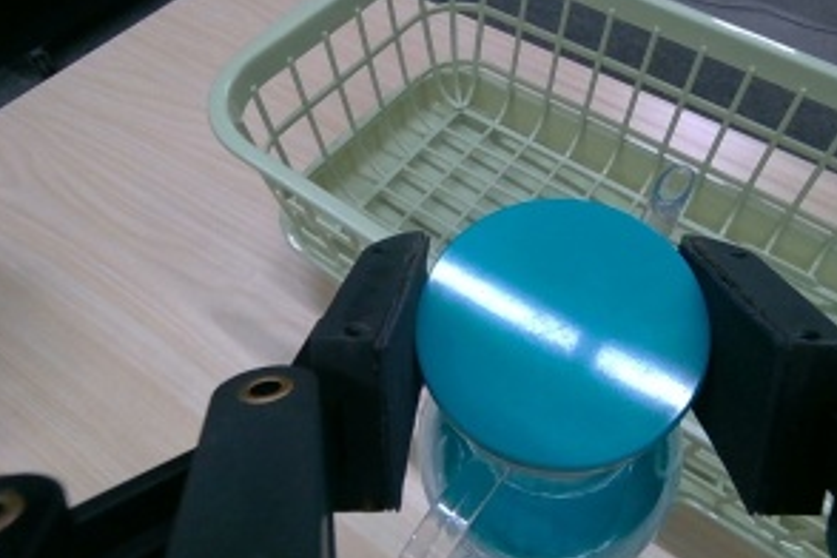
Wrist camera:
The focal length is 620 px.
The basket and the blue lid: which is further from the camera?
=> the basket
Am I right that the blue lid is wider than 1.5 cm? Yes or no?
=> yes
